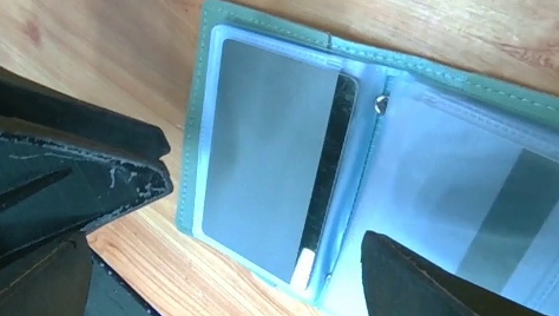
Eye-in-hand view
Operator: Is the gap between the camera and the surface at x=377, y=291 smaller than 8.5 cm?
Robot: No
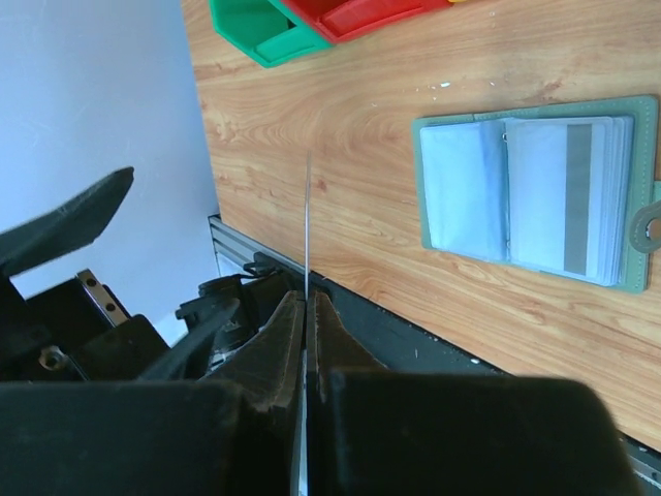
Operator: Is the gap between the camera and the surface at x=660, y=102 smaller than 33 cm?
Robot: Yes
